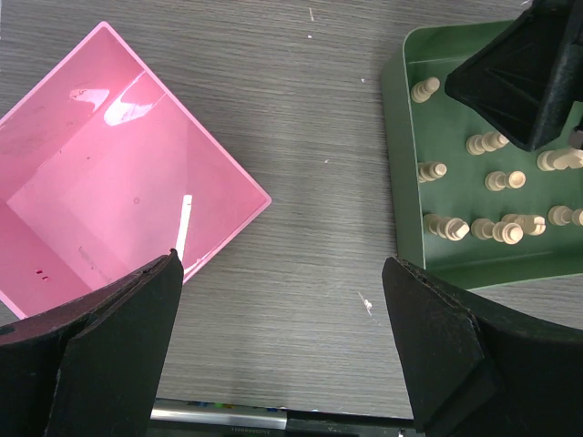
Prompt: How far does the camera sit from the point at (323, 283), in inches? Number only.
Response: 11.8

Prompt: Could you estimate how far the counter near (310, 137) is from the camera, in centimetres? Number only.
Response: 29.1

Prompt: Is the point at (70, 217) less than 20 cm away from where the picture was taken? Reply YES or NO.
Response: NO

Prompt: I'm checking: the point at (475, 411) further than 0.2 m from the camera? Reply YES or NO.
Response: NO

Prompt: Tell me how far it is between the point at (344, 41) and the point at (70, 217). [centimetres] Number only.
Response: 26.1

